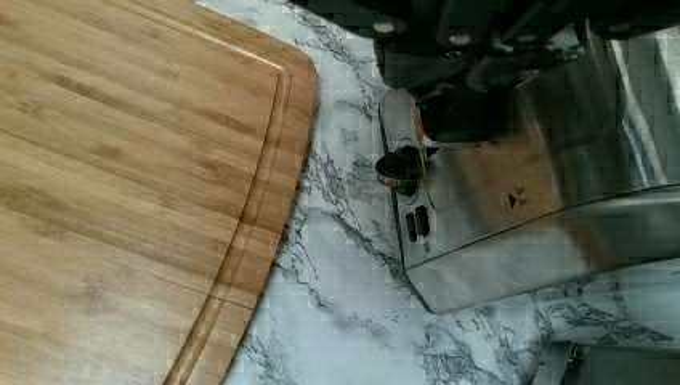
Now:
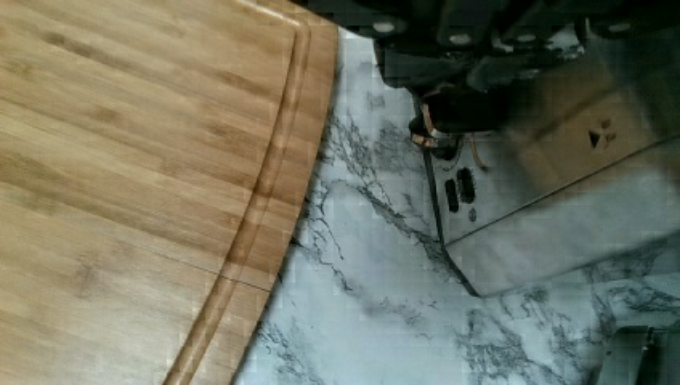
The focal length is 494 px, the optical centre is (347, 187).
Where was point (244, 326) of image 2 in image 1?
[230, 340]
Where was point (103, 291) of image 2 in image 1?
[108, 309]
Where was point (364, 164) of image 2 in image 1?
[338, 193]
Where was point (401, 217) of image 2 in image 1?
[370, 241]
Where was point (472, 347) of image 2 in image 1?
[428, 356]
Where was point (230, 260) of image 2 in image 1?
[218, 282]
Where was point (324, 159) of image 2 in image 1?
[303, 189]
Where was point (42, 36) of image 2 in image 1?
[49, 77]
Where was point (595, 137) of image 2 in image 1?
[513, 199]
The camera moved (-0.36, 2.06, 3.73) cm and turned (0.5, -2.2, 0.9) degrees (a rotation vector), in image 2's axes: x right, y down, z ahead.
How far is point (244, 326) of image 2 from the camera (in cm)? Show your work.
In image 1: (230, 340)
Lens distortion: small
Corrected for the turn = (230, 340) rotated by (-0.5, 2.2, -0.9) degrees = (252, 345)
Parallax in y = 345 - 326 = 19 px
Pixels from centre = 345 - 187 = 158 px
Depth = (focal length · move down - pixels from centre · move ahead) / parallax = (494 · 2.06 - 158 · 3.73) / 19 = (1017.64 - 589.34) / 19 = 428.3 / 19 = 22.5 cm
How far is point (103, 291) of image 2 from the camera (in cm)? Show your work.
In image 1: (108, 309)
Lens distortion: small
Corrected for the turn = (108, 309) rotated by (-0.5, 2.2, -0.9) degrees = (132, 315)
Parallax in x = 132 - 103 = 29 px
Pixels from centre = 132 - 347 = -215 px
Depth = (focal length · move right - pixels from centre · move ahead) / parallax = (494 · (-0.36) - (-215) · 3.73) / 29 = (-177.84 - (-801.95)) / 29 = 624.11 / 29 = 21.5 cm
